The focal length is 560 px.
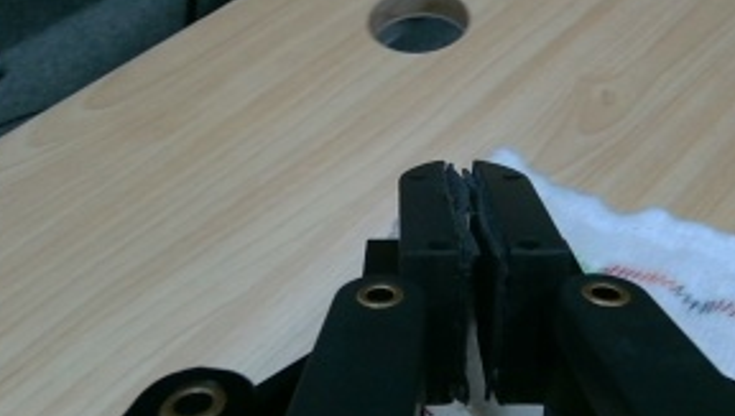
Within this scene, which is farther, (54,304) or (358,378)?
(54,304)

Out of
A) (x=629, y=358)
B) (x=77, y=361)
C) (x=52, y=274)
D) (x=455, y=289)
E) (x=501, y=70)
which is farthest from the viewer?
(x=501, y=70)

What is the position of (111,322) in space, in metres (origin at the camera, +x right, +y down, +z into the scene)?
(-0.087, 0.040, 0.198)

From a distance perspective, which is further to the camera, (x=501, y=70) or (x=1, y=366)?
(x=501, y=70)

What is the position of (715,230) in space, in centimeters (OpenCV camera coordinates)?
(12.3, 0.8, 18.3)

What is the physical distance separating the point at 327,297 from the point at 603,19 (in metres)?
0.19

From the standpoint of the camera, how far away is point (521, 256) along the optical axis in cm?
8.0

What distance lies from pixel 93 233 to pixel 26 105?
1273 mm

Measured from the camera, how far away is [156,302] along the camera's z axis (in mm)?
200

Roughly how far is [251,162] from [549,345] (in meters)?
0.17

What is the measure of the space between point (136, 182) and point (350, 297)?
18.3cm

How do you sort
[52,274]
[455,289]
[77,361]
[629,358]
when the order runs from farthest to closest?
[52,274] → [77,361] → [455,289] → [629,358]

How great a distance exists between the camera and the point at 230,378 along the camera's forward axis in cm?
6.6

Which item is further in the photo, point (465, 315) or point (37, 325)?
point (37, 325)

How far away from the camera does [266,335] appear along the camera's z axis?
0.615 ft

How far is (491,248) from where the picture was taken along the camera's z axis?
0.09 metres

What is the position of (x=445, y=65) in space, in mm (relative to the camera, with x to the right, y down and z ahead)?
(36, -65, 252)

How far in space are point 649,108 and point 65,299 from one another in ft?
0.78

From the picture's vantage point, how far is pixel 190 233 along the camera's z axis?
21.5 cm

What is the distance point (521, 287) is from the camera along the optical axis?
8.1cm

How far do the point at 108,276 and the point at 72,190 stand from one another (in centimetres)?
4.9

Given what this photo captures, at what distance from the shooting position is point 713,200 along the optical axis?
0.19 m

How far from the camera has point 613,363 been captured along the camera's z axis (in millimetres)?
61
